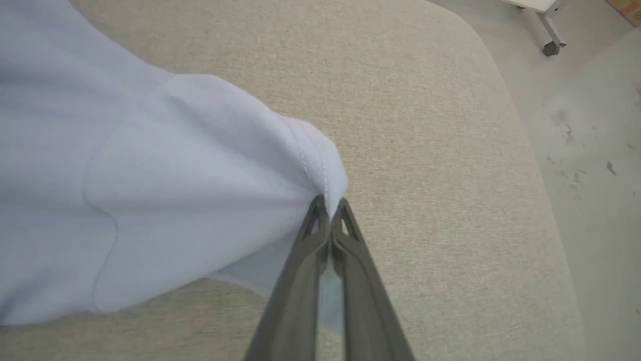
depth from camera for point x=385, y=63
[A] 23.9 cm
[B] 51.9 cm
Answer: A
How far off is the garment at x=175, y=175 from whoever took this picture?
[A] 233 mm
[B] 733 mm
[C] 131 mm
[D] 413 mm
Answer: C
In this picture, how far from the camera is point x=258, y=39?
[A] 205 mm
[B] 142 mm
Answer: A
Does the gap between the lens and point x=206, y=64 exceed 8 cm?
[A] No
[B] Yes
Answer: B
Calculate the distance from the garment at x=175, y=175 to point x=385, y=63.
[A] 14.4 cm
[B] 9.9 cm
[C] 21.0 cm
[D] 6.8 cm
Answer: C
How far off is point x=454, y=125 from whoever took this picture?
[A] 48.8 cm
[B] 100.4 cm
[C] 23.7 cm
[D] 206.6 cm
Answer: C
